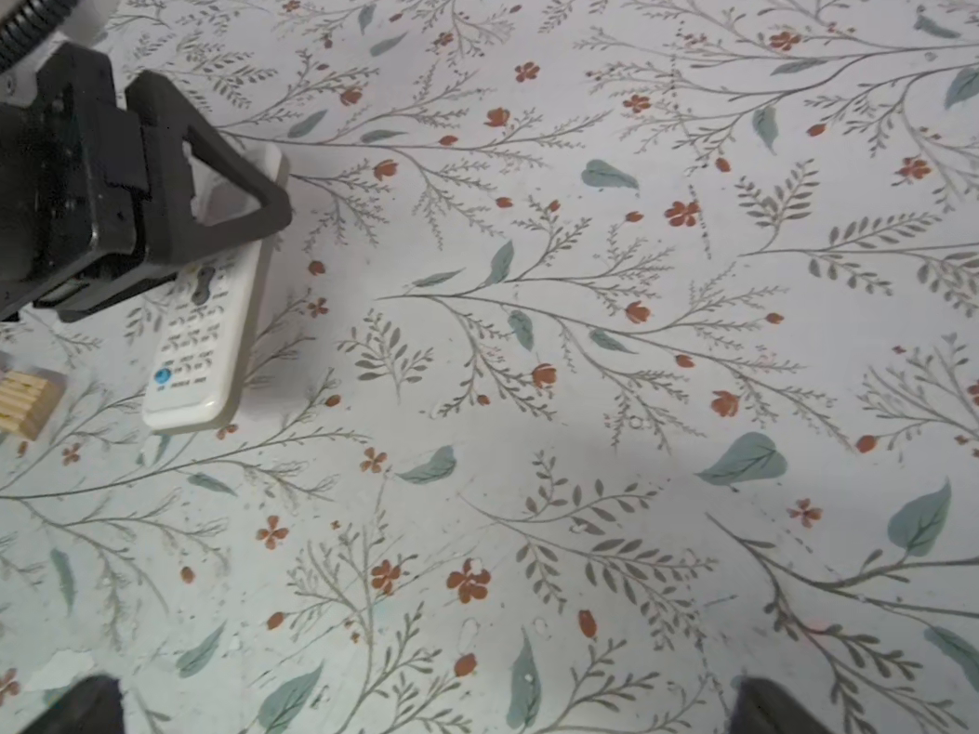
> If the wooden block at (17, 411) drifted to the left in the image and the remote control at (215, 291) didn't move, would the two get closer horizontally?
No
> Suppose the remote control at (215, 291) gets bumped leftward in the photo. Does that move it toward the centre?
No
> If this picture were projected onto a screen, which side would the wooden block at (17, 411) be on for the audience in front: left or right?
Left
> If the photo were read like a map with north at the top, which of the remote control at (215, 291) or the wooden block at (17, 411) would be further south?
The wooden block
